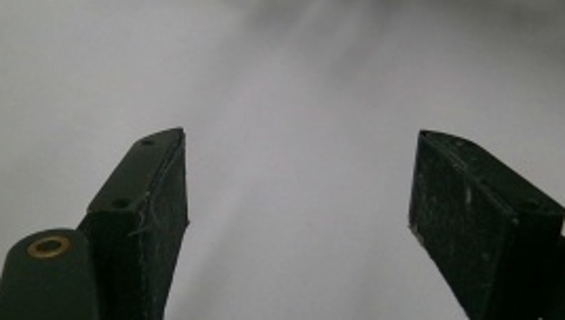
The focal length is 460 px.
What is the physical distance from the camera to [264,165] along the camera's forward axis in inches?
7.82

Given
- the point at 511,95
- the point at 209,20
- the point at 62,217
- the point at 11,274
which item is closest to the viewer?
the point at 11,274

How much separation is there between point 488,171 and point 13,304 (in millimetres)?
78

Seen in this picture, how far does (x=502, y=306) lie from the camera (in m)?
0.077

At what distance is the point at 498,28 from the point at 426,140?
237mm

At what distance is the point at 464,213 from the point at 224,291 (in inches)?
4.24

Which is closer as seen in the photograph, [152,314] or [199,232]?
[152,314]

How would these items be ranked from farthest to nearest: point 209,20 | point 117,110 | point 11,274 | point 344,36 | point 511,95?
1. point 511,95
2. point 344,36
3. point 209,20
4. point 117,110
5. point 11,274

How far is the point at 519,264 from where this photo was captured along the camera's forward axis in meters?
0.074

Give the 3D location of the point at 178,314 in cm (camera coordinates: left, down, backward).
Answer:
(3.7, 5.5, -16.0)

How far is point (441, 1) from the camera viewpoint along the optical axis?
0.291m

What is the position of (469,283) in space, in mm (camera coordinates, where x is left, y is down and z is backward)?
(-33, 22, -84)

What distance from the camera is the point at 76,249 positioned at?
0.067 meters

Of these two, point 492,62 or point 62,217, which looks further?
point 492,62

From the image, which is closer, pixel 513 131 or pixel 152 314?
pixel 152 314

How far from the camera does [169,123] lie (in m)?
0.192

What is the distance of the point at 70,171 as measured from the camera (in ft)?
0.556

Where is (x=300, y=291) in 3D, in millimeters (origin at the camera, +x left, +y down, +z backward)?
(-7, 51, -179)

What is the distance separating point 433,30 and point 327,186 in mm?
133

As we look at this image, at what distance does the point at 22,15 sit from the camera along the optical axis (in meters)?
0.192

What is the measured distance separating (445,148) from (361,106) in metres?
0.140

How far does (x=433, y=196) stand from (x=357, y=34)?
175mm

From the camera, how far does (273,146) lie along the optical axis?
0.204 m
